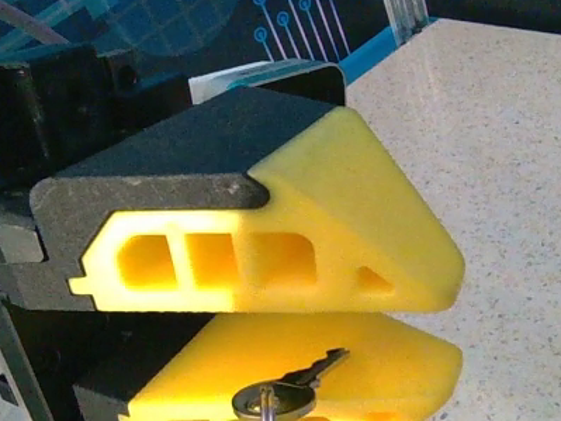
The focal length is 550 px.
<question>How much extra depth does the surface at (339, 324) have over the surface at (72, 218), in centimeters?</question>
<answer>3.2 cm</answer>
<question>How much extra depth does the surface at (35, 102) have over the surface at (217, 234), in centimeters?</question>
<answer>2.2 cm</answer>
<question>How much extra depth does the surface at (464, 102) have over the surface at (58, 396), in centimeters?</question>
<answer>47.7 cm</answer>
